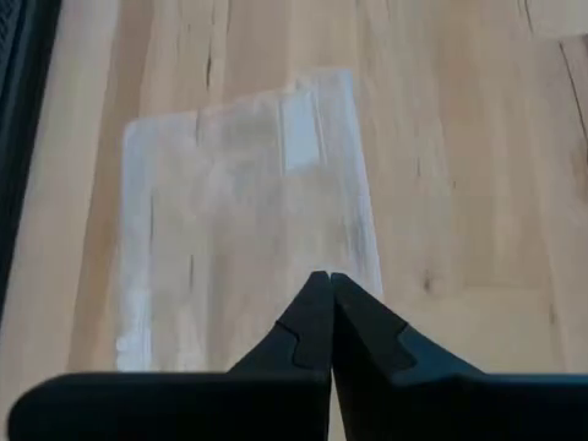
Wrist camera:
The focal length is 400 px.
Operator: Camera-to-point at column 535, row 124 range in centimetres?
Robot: About 20.8 cm
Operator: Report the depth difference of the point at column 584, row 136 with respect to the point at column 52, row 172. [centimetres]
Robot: About -6.7 cm
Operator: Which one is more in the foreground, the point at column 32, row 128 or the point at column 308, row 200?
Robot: The point at column 308, row 200
